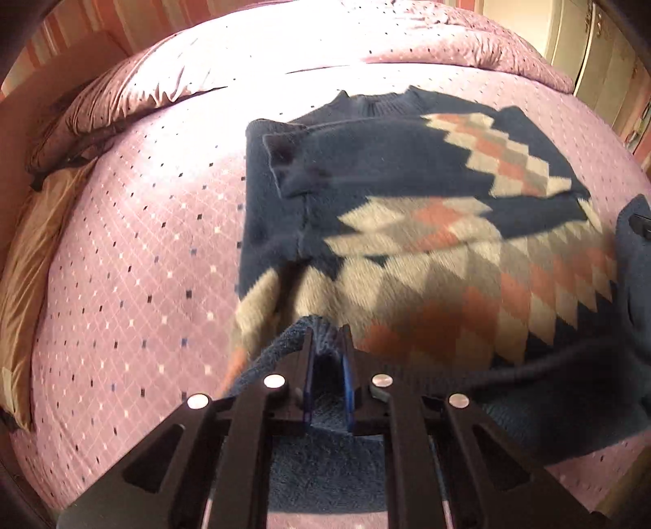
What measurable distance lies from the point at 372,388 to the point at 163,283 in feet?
0.771

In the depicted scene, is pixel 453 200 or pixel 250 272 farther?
pixel 453 200

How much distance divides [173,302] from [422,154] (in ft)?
0.949

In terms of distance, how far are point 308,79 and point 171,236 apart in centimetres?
39.5

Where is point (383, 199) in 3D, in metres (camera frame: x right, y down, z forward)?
(0.049, -0.059, 0.206)

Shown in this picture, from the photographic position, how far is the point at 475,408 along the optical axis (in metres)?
0.056

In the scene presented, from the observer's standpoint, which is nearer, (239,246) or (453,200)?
(453,200)

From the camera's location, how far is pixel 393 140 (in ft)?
0.781

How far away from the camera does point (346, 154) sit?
232 millimetres

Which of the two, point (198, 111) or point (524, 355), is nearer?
point (524, 355)

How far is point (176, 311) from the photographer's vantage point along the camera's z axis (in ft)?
0.667

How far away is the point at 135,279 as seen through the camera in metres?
0.226

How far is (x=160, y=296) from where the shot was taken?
8.38 inches

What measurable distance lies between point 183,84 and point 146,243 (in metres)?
0.425

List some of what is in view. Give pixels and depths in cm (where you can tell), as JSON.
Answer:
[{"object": "small navy knit sweater", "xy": [366, 195], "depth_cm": 20.9}, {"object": "pink patterned bedspread", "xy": [142, 265], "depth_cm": 23.4}, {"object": "tan sheet", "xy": [24, 260]}]

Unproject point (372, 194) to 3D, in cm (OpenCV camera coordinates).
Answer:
(4.0, -6.4, 21.0)

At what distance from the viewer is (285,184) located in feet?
0.695

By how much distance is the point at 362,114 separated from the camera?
0.293 meters
